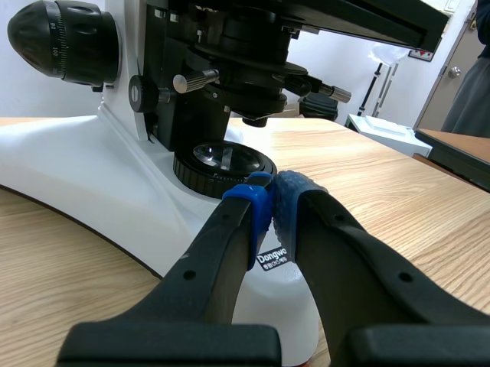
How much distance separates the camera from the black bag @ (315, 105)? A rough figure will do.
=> approximately 217 cm
